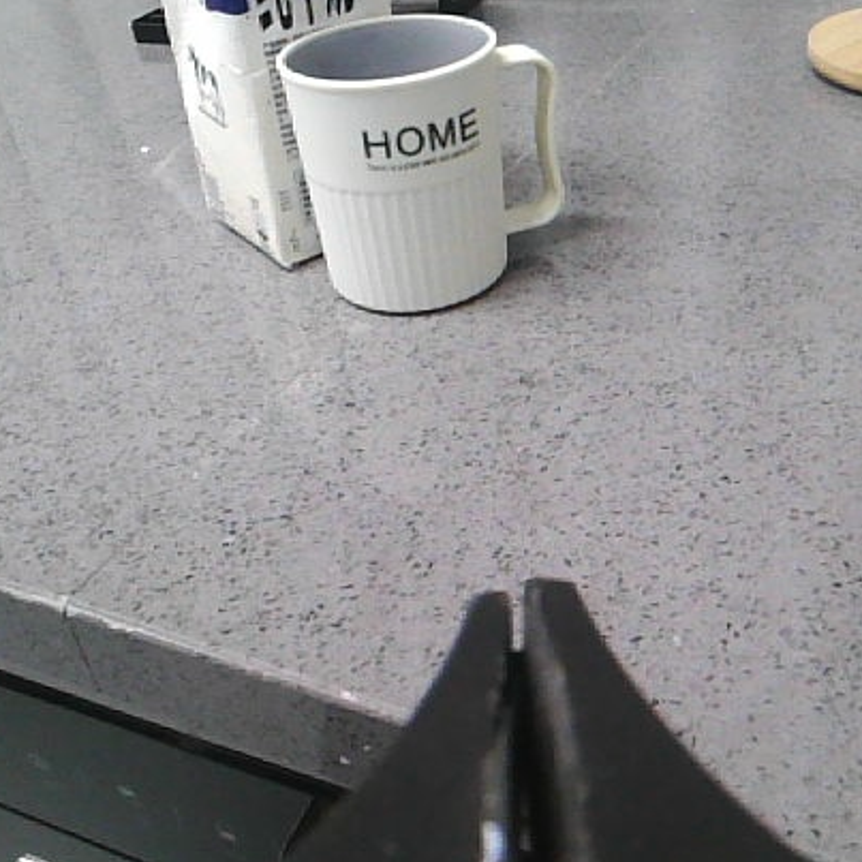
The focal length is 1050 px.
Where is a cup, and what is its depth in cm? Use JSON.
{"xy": [411, 161], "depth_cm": 38.1}
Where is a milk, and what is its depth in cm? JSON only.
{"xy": [253, 75], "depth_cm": 41.2}
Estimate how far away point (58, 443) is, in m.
0.373
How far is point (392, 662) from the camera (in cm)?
28.1
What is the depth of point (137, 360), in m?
0.414
